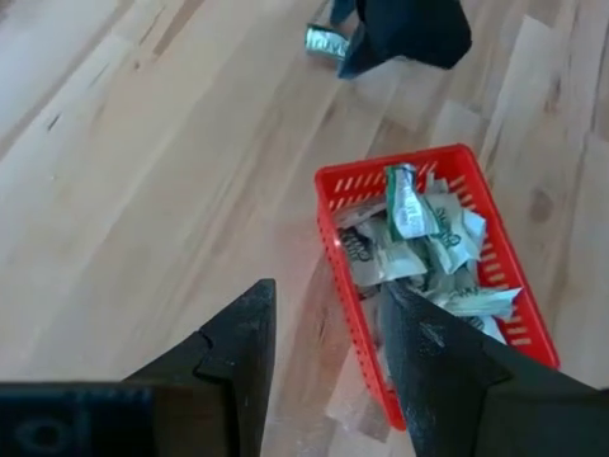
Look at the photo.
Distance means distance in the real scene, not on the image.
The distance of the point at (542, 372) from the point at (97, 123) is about 31.1 centimetres.
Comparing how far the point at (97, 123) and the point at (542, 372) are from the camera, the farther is the point at (97, 123).
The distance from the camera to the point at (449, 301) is 25.7 centimetres.
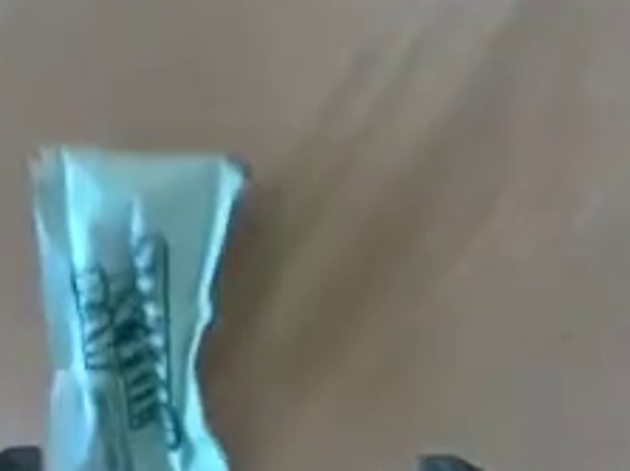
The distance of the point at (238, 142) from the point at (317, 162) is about 1.2 centimetres.
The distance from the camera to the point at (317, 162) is 14.2 centimetres.
